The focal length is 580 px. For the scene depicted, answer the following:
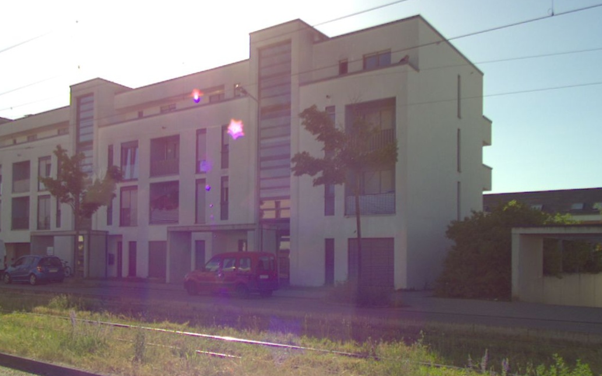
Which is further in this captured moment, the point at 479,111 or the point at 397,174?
the point at 479,111

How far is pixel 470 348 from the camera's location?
977 cm

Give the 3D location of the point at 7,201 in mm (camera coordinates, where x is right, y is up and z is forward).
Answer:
(-22964, -912, 43025)

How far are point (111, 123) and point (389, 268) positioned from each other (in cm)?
2230

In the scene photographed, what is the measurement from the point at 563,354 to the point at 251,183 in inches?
880

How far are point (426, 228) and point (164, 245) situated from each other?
15.1 m

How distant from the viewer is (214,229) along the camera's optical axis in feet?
91.2

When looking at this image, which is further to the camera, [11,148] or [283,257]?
[11,148]

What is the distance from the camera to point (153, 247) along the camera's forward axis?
34.4 meters

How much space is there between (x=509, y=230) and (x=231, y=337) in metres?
16.4

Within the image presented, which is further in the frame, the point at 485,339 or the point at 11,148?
the point at 11,148

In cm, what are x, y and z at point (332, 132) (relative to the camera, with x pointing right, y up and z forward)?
(96, 174, 1958)

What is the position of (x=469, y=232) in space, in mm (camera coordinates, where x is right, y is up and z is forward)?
(6628, -1801, 24485)

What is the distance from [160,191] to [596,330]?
1059 inches

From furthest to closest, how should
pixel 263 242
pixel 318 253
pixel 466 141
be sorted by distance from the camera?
pixel 466 141, pixel 318 253, pixel 263 242

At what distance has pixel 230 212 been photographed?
31543 mm

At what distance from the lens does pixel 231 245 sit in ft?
108

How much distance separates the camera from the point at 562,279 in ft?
81.4

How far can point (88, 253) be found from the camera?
108 feet

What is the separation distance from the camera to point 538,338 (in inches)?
456

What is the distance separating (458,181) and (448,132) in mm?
2758

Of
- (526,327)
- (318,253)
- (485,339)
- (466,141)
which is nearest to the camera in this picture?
(485,339)

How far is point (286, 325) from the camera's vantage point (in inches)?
499
